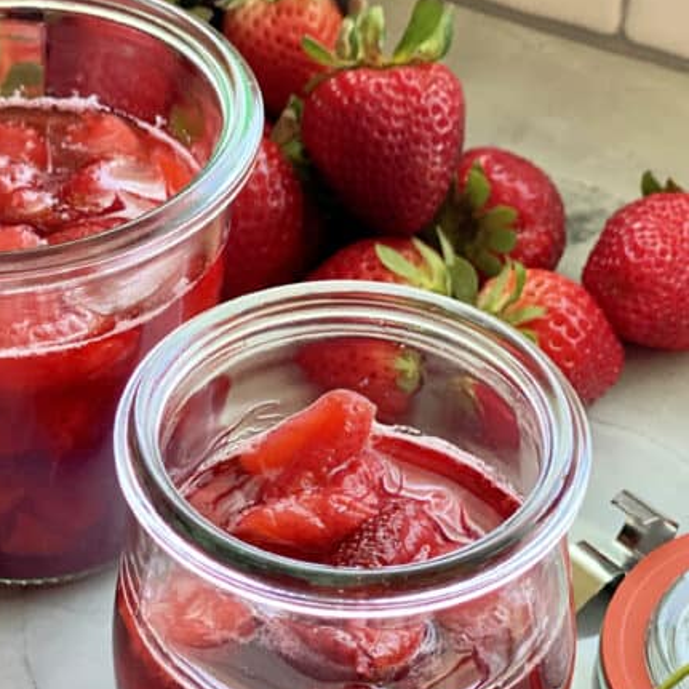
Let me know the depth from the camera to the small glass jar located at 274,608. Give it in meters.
0.374

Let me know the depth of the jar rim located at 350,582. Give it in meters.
0.362

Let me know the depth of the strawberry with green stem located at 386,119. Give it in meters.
0.473

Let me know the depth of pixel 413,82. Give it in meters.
0.475

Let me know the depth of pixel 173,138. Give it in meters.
0.480

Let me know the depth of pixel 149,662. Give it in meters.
0.390

